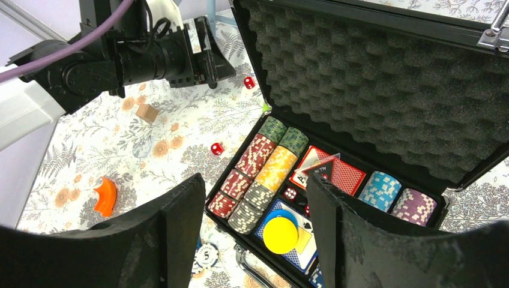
lateral offset of the red die at column 248, row 80 from the gripper fingers, in centimetres? left by 1.7 centimetres
Is the yellow disc less than 20 centimetres from the gripper's fingertips? no
How far ahead along the tool axis is the red die at column 248, row 80 from the TCP, in centimetres? approximately 35.1 centimetres
